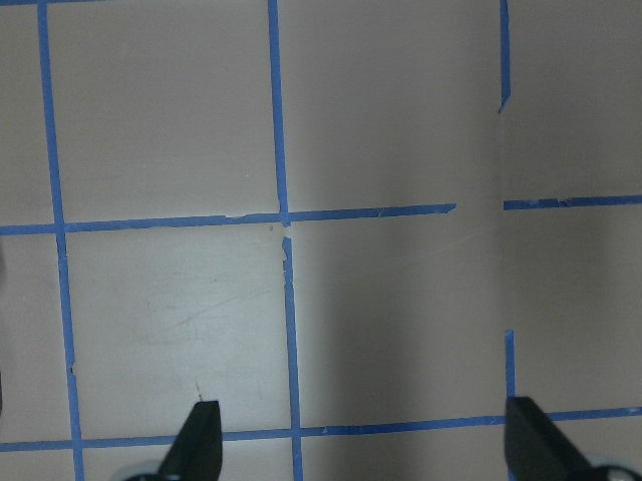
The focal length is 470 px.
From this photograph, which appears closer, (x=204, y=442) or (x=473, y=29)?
(x=204, y=442)

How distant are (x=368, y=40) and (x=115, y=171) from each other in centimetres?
30.2

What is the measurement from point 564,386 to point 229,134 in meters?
0.462

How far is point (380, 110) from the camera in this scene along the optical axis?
49.7 cm

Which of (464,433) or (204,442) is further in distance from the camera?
(464,433)

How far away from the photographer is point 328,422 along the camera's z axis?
51.7cm

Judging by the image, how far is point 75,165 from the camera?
0.494 m

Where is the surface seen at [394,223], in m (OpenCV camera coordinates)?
(0.077, -0.020, 0.505)

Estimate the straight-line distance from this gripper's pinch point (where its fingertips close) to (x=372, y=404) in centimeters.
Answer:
37.9

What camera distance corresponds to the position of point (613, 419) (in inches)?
20.59

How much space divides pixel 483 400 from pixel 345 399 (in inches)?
6.04

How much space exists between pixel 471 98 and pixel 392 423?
1.200ft

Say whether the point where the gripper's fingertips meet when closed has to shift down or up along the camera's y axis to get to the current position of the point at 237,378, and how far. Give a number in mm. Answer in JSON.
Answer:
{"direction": "down", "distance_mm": 92}

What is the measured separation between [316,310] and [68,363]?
0.277m

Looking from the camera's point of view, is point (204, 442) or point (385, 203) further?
point (385, 203)

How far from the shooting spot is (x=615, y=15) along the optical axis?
494 mm

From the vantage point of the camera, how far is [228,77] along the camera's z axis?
1.611 feet

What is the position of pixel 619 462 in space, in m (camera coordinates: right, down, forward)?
(0.337, 0.251, 0.527)

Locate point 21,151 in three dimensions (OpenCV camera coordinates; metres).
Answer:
(-0.320, -0.096, 0.491)

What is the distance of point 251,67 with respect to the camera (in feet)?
1.610

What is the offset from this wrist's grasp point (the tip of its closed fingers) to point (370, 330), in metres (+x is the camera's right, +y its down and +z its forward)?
(0.039, 0.039, 0.351)

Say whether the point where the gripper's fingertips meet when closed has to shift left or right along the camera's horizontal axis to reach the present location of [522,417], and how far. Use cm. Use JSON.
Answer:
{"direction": "right", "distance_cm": 4.4}

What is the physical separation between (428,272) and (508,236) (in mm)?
94

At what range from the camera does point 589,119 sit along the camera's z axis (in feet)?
1.645

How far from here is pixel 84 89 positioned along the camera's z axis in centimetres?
48.9
